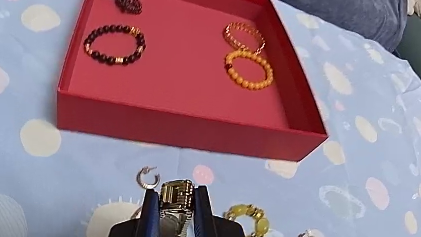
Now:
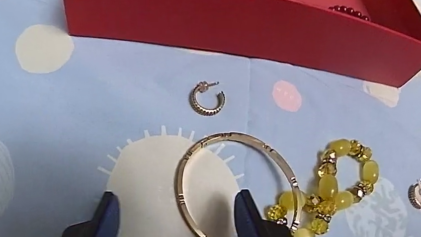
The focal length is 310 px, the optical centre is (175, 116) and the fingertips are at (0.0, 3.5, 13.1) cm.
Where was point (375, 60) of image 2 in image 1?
[273, 147]
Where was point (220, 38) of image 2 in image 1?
[160, 136]
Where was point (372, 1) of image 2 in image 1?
[285, 90]
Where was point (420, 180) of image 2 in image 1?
[308, 230]
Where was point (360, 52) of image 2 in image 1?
[259, 143]
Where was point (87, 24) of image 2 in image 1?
[70, 123]
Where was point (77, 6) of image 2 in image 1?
[65, 113]
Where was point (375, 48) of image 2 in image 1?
[271, 140]
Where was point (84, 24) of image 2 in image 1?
[68, 123]
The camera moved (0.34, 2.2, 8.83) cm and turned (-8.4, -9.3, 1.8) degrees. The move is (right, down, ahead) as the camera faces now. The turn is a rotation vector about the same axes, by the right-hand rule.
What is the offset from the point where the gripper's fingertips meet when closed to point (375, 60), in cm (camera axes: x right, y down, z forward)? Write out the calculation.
Match in image 1: (273, 147)
Lens distortion: too large to triangulate
Estimated depth ≈ 16.8 cm
Right of the camera ≈ 13.0 cm
Down from the camera ≈ -3.7 cm
Offset = (right, down, depth) - fingertips = (13.0, -3.7, 16.8) - (0.0, 3.5, 13.1) = (13.0, -7.2, 3.7) cm
Between the fingers? no
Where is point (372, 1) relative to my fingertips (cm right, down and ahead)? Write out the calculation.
Match in image 1: (285, 90)
Lens distortion: too large to triangulate
Estimated depth ≈ 22.4 cm
Right of the camera ≈ 17.8 cm
Down from the camera ≈ -10.4 cm
Offset = (right, down, depth) - fingertips = (17.8, -10.4, 22.4) - (0.0, 3.5, 13.1) = (17.8, -13.9, 9.3) cm
Between the fingers? no
